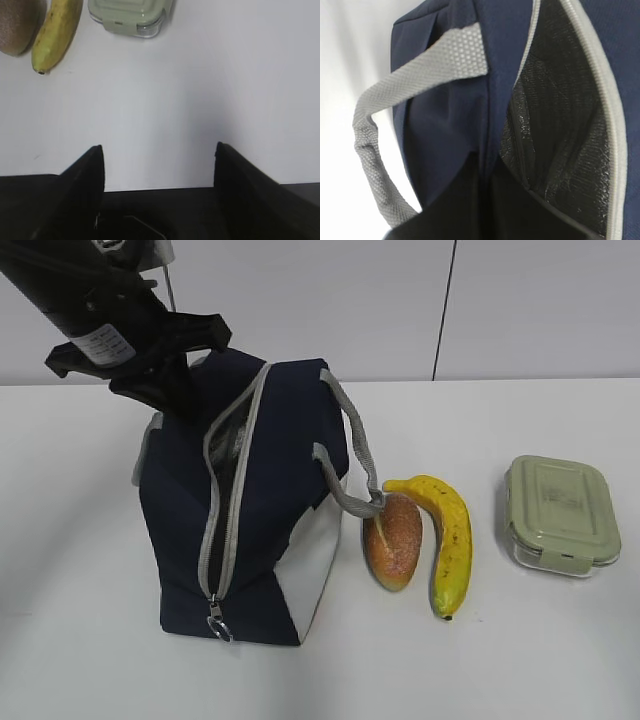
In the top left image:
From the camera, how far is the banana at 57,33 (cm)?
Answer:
33.7 centimeters
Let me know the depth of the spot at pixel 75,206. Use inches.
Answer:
3.3 inches
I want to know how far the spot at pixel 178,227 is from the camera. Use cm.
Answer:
28.8 centimeters
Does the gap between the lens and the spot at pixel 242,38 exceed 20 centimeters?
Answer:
Yep
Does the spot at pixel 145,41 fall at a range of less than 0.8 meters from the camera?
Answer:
Yep
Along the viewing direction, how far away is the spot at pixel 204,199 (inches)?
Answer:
11.6 inches
